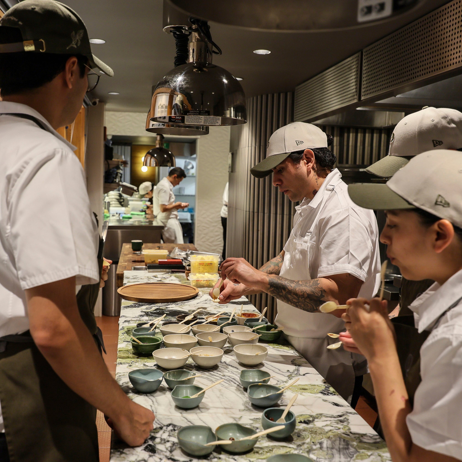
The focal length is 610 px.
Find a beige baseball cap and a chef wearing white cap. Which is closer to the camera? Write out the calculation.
Beige baseball cap: at (446, 190), depth ~ 98.9 cm
Chef wearing white cap: at (313, 251), depth ~ 187.2 cm
Compare the depths: 98.9 < 187.2
Answer: beige baseball cap
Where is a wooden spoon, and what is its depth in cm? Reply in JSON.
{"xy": [263, 433], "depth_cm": 116.5}
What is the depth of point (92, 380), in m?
1.08
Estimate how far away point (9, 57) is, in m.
1.15
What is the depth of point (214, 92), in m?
1.70
